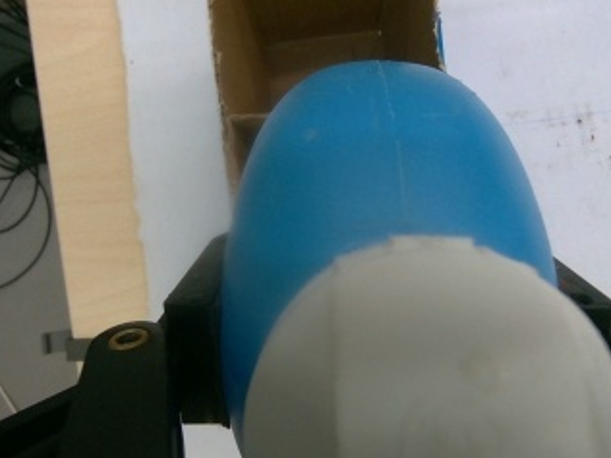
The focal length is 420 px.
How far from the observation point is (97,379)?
0.237 feet

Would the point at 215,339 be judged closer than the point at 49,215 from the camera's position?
Yes

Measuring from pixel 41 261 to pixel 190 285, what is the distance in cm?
116.1

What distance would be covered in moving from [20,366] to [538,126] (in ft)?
4.143

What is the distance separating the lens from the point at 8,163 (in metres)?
1.064

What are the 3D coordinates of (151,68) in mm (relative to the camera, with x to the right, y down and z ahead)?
(-131, -137, 365)

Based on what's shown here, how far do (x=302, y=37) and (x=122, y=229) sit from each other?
22.6 cm

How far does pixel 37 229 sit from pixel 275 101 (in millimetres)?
964

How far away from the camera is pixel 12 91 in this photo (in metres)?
1.037

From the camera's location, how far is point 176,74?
363 millimetres

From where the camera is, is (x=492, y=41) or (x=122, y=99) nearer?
(x=492, y=41)

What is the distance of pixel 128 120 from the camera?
37.2 cm

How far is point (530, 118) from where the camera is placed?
0.332m

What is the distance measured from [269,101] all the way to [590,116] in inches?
10.22

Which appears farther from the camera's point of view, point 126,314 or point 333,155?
point 126,314

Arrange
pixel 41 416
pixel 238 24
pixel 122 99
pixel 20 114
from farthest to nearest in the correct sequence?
1. pixel 20 114
2. pixel 122 99
3. pixel 238 24
4. pixel 41 416

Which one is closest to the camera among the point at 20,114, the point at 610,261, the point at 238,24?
the point at 238,24

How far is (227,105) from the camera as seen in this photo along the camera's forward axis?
0.189m

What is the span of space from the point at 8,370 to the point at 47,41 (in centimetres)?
102.9

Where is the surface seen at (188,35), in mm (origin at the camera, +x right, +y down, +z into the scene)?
(-98, -164, 361)

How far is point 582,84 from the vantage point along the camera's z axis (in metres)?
0.327

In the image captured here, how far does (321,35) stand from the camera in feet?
1.105

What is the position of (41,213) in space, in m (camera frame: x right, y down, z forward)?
(-0.647, -0.038, 1.061)
